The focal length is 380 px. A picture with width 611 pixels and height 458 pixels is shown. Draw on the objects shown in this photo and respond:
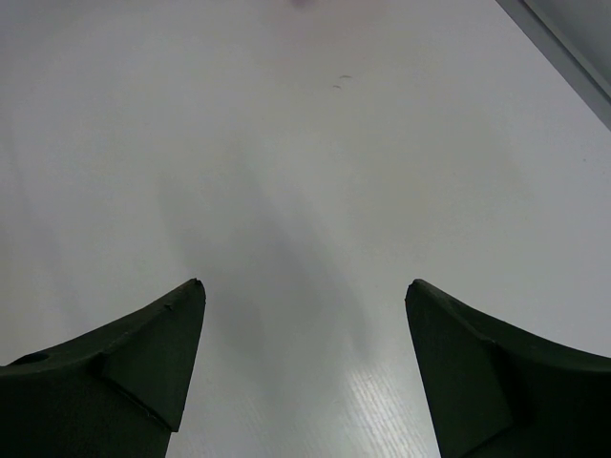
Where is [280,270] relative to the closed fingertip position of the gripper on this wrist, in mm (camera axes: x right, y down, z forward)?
(-30, 16, 231)

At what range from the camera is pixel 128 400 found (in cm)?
8.5

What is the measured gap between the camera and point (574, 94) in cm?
41.8

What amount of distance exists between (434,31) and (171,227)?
383 mm

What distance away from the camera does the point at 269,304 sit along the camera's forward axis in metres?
0.371

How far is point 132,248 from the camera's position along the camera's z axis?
392 millimetres

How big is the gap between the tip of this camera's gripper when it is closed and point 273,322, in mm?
229

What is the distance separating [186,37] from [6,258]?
0.325 m

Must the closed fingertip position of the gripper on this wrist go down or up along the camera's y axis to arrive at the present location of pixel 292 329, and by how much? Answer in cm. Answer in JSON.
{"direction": "down", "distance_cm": 7.1}

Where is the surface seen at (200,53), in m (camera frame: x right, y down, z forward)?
(-0.137, -0.219, 0.453)

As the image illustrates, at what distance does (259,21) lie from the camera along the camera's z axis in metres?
0.462

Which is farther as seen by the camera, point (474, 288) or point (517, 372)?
point (474, 288)

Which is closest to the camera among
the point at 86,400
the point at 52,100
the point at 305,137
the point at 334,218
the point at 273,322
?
the point at 86,400

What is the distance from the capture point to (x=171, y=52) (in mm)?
456

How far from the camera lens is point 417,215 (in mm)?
389

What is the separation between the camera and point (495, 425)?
80mm

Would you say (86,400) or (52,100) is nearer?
(86,400)

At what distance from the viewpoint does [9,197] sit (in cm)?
41.3

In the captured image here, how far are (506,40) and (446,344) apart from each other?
0.465 m

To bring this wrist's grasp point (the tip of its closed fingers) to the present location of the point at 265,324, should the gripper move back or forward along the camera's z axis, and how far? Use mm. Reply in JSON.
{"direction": "forward", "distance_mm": 217}

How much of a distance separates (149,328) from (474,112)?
423 millimetres

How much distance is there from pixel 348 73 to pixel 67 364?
43.4 cm

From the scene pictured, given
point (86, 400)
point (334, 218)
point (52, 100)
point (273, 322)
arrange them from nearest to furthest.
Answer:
point (86, 400) < point (273, 322) < point (334, 218) < point (52, 100)

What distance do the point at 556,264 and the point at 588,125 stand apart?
0.544ft

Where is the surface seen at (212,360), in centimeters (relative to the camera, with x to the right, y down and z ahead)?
(-9.6, 12.2, 35.9)

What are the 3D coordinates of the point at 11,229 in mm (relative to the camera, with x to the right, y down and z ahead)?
(-326, -4, 403)

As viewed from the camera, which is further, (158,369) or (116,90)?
(116,90)
